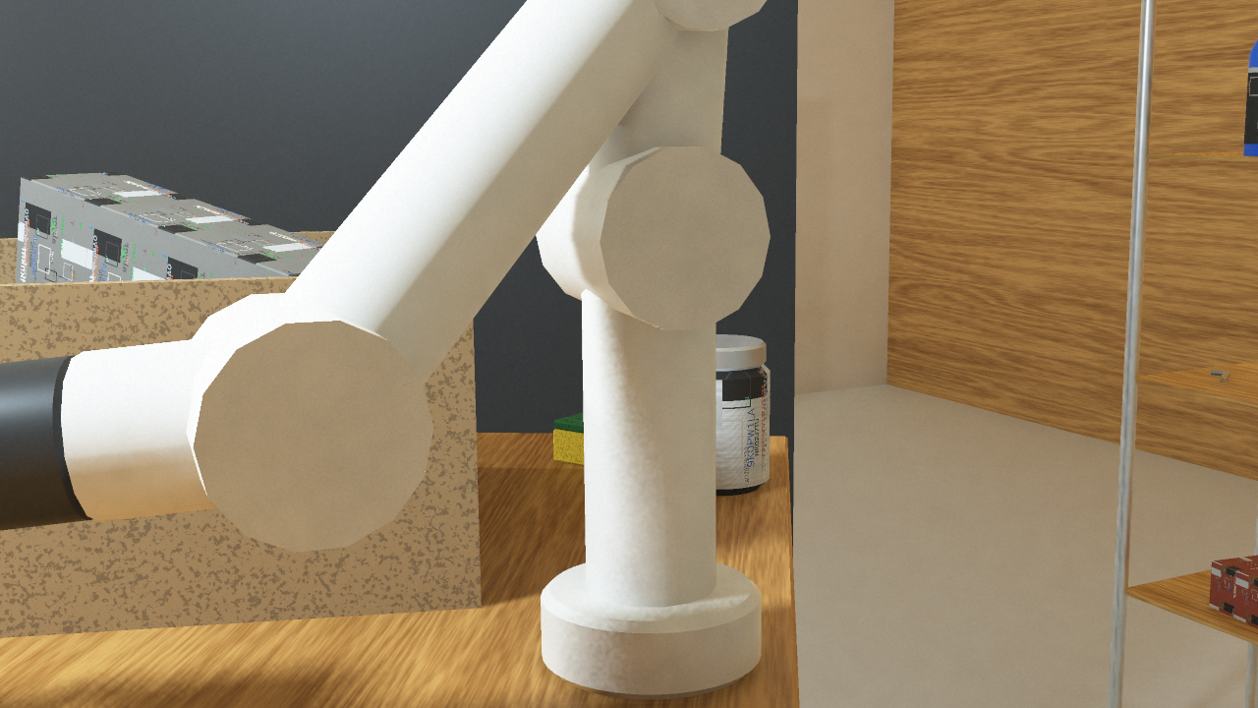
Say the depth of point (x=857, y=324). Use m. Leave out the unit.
5.1
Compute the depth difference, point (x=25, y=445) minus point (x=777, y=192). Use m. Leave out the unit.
-0.9
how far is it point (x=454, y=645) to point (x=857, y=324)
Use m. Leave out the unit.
4.6
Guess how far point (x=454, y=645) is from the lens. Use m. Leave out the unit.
0.7
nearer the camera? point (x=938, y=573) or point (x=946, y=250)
point (x=938, y=573)
